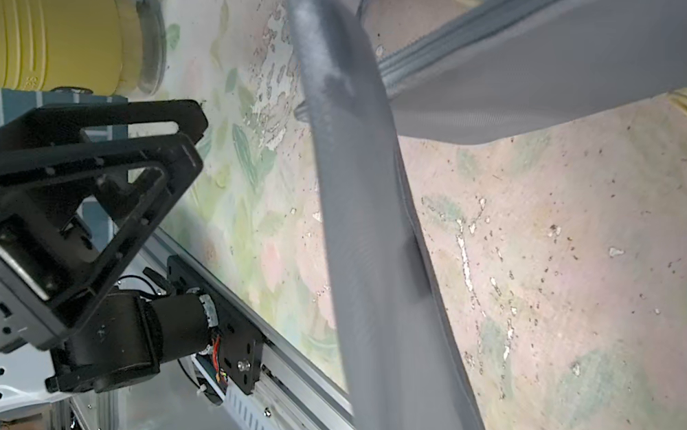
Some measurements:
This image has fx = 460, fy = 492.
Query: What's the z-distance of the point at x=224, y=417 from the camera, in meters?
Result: 0.534 m
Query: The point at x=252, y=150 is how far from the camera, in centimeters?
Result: 44.4 cm
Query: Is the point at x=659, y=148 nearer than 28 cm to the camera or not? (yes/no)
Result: yes
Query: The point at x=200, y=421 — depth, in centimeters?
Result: 58.1 cm
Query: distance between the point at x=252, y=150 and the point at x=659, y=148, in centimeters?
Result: 33.3 cm
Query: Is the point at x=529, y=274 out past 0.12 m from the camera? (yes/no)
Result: yes
